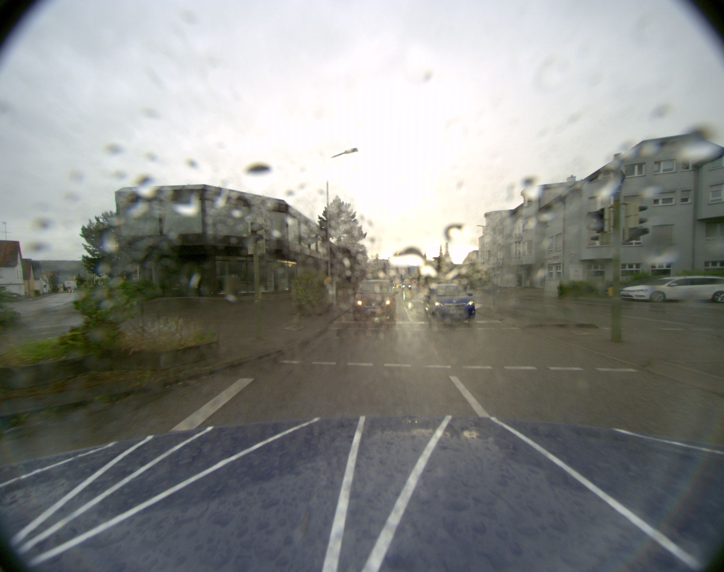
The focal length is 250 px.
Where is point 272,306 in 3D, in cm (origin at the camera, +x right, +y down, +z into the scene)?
(-560, 107, 1558)

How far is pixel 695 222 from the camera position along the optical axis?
2138 centimetres

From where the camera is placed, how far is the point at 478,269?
50557 millimetres

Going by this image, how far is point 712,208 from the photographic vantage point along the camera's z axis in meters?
20.4

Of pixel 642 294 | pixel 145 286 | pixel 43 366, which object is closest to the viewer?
pixel 43 366

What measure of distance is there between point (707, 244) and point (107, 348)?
123 ft

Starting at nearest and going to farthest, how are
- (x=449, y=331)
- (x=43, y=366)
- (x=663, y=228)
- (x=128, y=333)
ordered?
1. (x=43, y=366)
2. (x=128, y=333)
3. (x=449, y=331)
4. (x=663, y=228)

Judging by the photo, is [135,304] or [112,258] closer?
[135,304]

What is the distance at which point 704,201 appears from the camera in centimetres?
2074

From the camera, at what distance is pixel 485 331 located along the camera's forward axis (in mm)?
8297

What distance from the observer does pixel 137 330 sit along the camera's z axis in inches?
172

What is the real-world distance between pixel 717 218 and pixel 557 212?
34.7ft

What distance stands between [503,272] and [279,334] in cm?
3589

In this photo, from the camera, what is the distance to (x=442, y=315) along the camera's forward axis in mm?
9372

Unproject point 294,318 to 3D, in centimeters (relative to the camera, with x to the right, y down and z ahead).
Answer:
(-304, 131, 1118)

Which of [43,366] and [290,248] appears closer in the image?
[43,366]

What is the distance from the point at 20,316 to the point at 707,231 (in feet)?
160

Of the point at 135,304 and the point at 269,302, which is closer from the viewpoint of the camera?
the point at 135,304

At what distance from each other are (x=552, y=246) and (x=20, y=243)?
93.4 meters

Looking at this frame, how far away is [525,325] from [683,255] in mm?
26163

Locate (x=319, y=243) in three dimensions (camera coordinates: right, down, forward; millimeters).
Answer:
(-5493, -5672, 31669)

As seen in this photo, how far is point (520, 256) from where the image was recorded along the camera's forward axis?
3253 cm

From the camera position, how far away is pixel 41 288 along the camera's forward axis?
7787 cm
